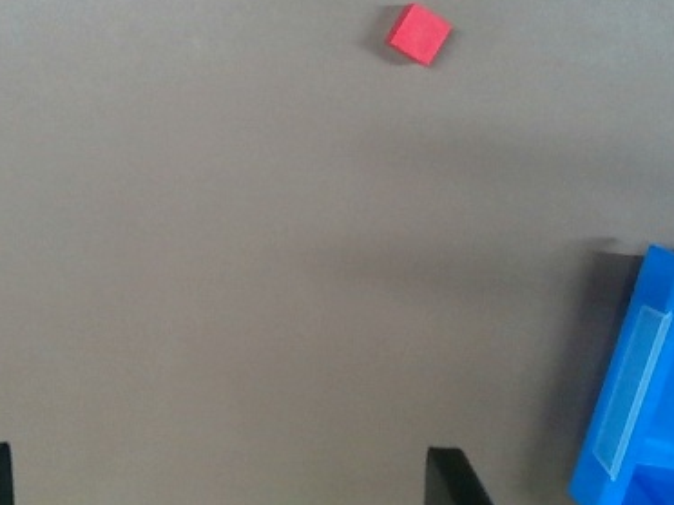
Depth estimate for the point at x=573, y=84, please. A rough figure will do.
59 centimetres
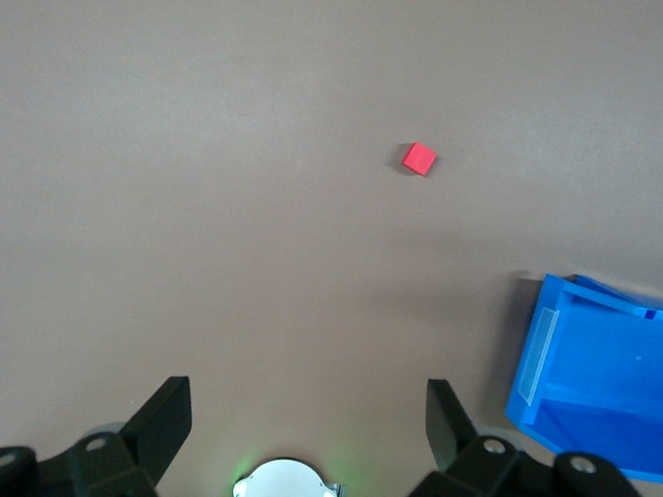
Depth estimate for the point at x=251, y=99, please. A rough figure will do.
59 centimetres
